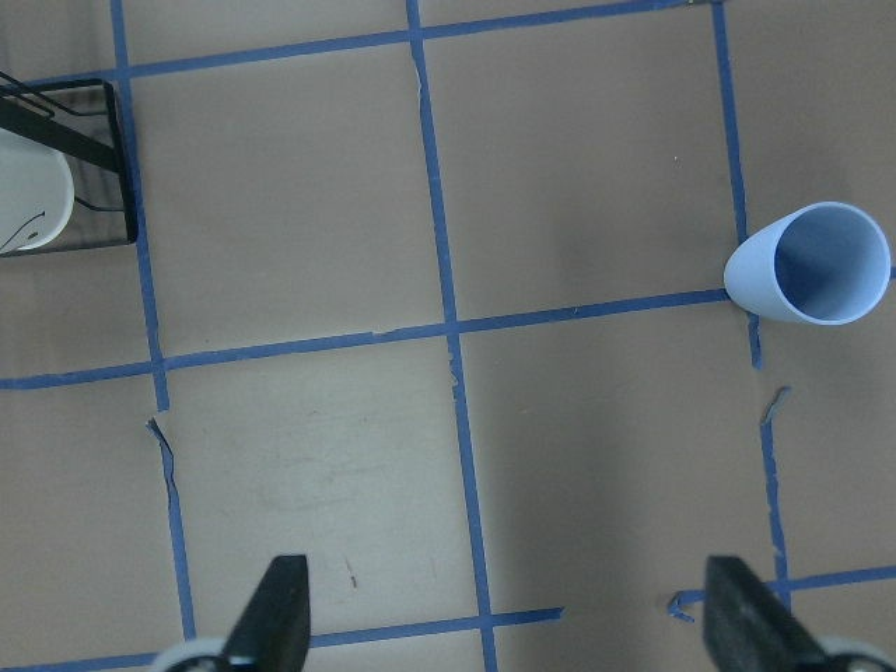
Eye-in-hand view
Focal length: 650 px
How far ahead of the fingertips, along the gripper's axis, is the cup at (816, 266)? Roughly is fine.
About 34cm
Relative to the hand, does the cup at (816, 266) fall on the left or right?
Right
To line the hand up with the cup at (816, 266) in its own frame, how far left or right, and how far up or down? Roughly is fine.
26cm right / 7cm up
